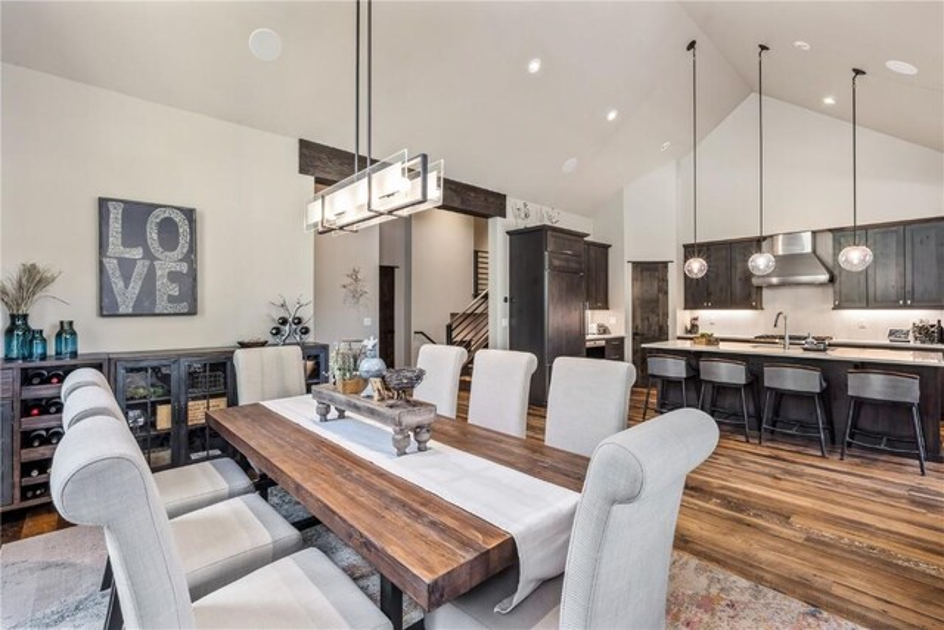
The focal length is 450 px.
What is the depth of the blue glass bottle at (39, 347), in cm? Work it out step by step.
Opposite edges: (38, 329), (38, 361)
True size ≈ 21.5 cm
Size in pixels = 361 - 329 = 32 px
Distance from the camera = focal length · true size / size in pixels = 450 · 21.5 / 32 = 302.3 cm
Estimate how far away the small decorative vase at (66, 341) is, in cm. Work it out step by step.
Opposite edges: (66, 320), (66, 358)
True size ≈ 26.6 cm
Size in pixels = 358 - 320 = 38 px
Distance from the camera = focal length · true size / size in pixels = 450 · 26.6 / 38 = 315.0 cm
